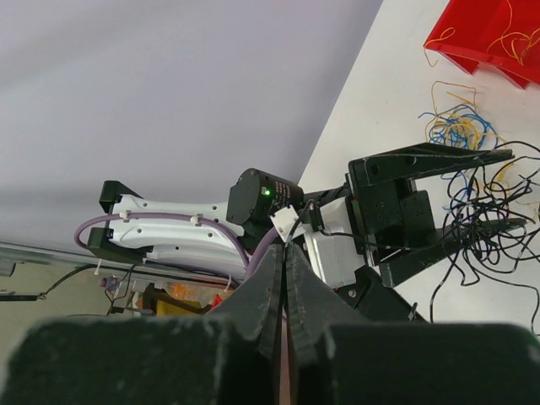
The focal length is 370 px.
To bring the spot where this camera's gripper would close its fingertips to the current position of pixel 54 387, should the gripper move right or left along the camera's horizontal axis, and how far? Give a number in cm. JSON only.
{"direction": "left", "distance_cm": 2.3}

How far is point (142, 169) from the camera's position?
2.692 ft

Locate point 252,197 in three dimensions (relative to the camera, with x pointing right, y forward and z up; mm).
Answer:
(-16, 336, 5)

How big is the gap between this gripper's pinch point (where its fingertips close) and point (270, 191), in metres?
0.183

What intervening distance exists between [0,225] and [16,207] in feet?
0.183

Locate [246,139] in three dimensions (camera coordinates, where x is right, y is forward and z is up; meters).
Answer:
(-0.055, 0.859, 0.149)

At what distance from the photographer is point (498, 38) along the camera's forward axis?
19.36 inches

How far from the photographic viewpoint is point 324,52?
0.824 meters

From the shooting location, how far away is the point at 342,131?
0.771m

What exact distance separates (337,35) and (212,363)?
894 mm

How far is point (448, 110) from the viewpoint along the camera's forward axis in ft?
1.769

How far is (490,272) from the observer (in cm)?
42.3

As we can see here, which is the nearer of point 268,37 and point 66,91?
point 66,91

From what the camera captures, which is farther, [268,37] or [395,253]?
[268,37]

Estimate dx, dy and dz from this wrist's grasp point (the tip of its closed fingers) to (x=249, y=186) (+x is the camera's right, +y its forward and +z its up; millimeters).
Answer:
(-26, 198, 33)

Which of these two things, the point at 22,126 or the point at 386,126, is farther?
the point at 22,126

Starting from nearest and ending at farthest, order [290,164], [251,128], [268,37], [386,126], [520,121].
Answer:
[520,121], [386,126], [268,37], [251,128], [290,164]

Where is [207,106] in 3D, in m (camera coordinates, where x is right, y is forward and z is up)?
(-0.138, 0.801, 0.211)

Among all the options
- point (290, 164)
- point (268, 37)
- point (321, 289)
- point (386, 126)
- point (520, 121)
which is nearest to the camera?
point (321, 289)

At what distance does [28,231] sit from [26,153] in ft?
0.587

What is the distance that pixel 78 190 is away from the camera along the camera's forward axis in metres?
0.800

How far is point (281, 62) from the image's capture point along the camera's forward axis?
0.807m

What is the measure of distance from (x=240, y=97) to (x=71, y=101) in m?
0.336

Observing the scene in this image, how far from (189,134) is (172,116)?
5.4 centimetres

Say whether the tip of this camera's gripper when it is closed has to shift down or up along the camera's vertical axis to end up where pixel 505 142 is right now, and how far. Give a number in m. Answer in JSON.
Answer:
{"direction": "up", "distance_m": 0.096}

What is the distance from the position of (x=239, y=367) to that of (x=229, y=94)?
31.90 inches

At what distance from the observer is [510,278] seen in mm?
402
